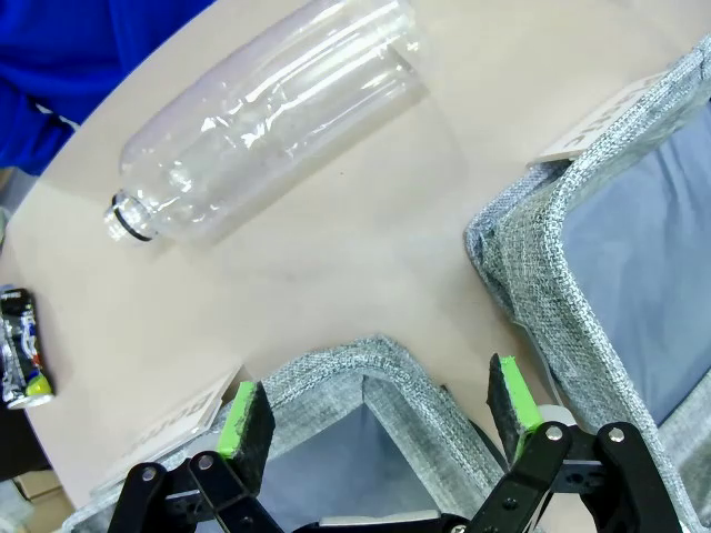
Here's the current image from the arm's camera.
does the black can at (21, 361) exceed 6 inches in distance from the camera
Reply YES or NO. YES.
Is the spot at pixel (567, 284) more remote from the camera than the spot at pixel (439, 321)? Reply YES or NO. NO.
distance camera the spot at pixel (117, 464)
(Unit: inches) Approximately 10.6 inches.
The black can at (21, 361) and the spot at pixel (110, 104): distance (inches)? Approximately 9.9 inches.
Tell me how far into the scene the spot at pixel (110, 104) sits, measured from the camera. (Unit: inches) Approximately 12.1 inches.
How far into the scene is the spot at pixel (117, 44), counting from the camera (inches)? Approximately 11.5 inches.
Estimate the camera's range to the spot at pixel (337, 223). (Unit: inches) Approximately 10.3 inches.
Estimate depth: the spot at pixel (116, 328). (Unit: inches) Approximately 11.2 inches.
